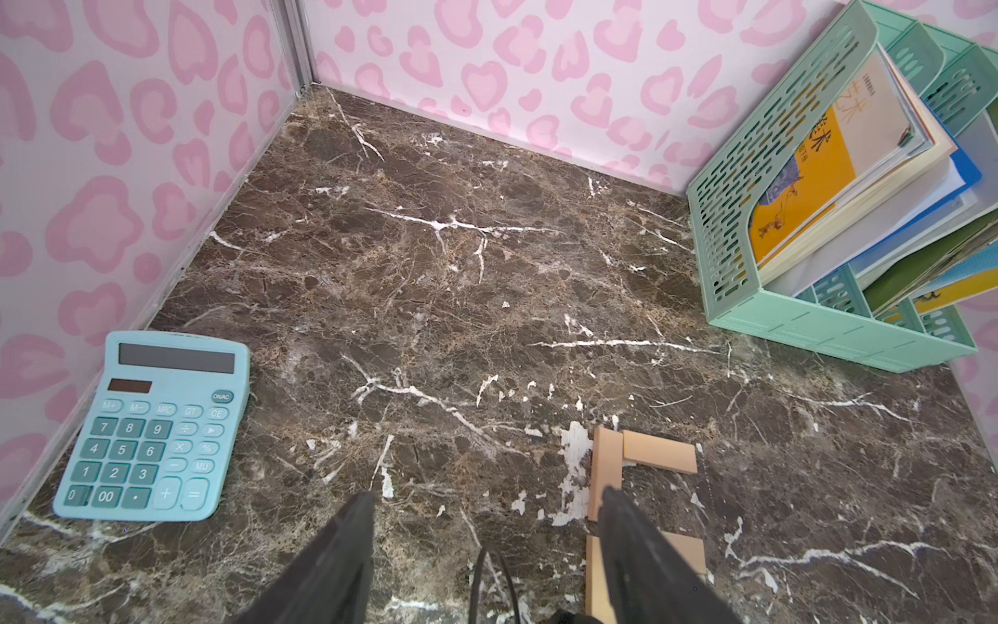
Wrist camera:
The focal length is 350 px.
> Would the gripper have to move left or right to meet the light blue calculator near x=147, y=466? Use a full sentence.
Measured against the claw, the light blue calculator near x=147, y=466 lies left.
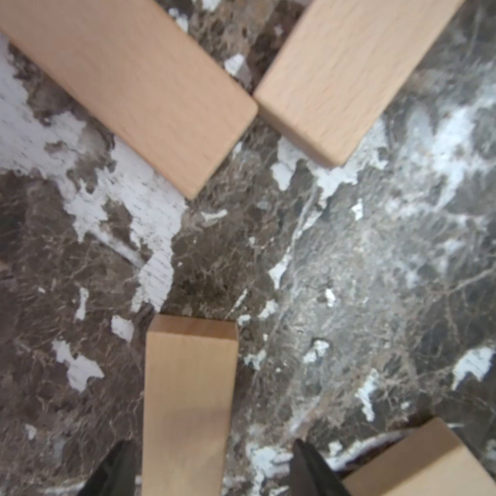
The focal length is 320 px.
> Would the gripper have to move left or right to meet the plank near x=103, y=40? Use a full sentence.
Measured against the claw, the plank near x=103, y=40 lies left.
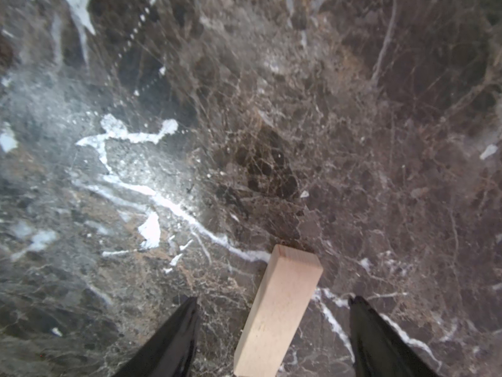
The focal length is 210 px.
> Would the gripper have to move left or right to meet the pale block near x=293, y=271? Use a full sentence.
Measured against the claw, the pale block near x=293, y=271 lies right.
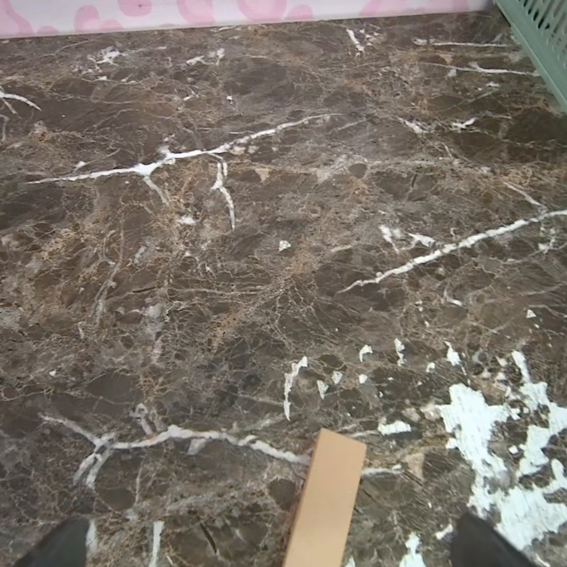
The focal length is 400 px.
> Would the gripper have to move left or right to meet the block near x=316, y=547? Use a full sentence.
Measured against the claw, the block near x=316, y=547 lies right.
